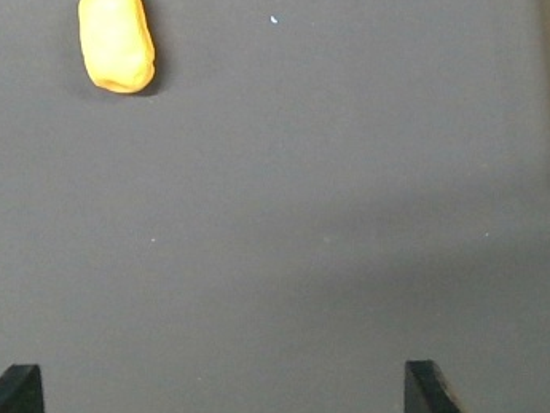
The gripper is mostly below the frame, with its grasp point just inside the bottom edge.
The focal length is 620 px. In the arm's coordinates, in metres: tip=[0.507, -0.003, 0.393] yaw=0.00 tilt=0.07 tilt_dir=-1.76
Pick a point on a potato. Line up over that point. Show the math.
Potato: at (118, 37)
Where the gripper would land: (258, 171)
Error right in the image ≈ -0.106 m
Error up in the image ≈ 0.117 m
Image right, in the arm's axes = (cos(yaw), sin(yaw)) = (cos(0.00), sin(0.00)) = (1.000, 0.000)
Image up, in the arm's axes = (-sin(yaw), cos(yaw)) = (0.000, 1.000)
Move = error right * image right + error up * image up = -0.106 * (1.000, 0.000) + 0.117 * (0.000, 1.000) = (-0.106, 0.117) m
Target = tip + move = (0.507, -0.003) + (-0.106, 0.117) = (0.401, 0.114) m
Length of the move = sqrt((-0.106)^2 + 0.117^2) = 0.158 m
Already lined up (within 0.02 m)? 0.158 >= 0.02, so no
